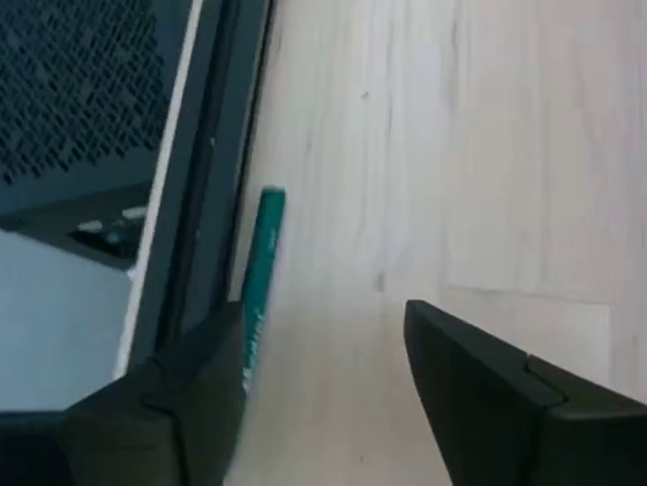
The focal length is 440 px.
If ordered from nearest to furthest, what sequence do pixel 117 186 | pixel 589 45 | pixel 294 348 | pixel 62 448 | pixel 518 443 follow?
pixel 62 448, pixel 518 443, pixel 294 348, pixel 589 45, pixel 117 186

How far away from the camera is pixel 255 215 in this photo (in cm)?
13.2

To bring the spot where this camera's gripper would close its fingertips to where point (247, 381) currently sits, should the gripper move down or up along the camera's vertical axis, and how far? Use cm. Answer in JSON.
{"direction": "down", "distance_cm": 1.9}

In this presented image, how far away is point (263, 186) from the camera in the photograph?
13.5cm

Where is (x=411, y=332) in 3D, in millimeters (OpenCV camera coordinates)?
(21, 21, 104)

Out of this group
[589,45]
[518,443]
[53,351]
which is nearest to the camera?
[518,443]

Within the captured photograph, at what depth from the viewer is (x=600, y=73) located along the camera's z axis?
0.144 m

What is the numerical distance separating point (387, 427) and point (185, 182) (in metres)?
0.087

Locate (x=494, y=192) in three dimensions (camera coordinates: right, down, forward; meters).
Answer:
(0.051, -0.015, 0.135)

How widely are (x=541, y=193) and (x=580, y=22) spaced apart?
0.201 ft

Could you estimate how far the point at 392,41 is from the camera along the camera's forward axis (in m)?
0.146

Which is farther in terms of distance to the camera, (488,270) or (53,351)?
(53,351)

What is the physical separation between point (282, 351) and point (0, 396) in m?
1.060

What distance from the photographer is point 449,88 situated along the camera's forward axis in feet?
0.468

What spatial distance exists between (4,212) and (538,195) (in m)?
0.471

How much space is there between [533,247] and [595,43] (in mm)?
72

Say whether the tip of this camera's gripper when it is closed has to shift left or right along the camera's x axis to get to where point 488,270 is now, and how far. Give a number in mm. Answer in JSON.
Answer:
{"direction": "right", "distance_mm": 46}

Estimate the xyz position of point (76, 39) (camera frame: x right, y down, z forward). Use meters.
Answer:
(-0.274, -0.225, 0.460)

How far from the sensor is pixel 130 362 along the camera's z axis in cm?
10.7

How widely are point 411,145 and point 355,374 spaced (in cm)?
7.1

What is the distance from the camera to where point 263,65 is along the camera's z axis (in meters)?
0.143

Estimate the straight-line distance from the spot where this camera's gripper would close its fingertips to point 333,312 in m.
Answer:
0.017

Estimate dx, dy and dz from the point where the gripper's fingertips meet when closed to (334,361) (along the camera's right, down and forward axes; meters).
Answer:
(0.002, 0.013, 0.014)

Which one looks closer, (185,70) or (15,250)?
(185,70)

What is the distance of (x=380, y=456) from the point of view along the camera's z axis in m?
0.118

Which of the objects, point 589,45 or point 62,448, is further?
point 589,45

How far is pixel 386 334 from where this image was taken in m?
0.126
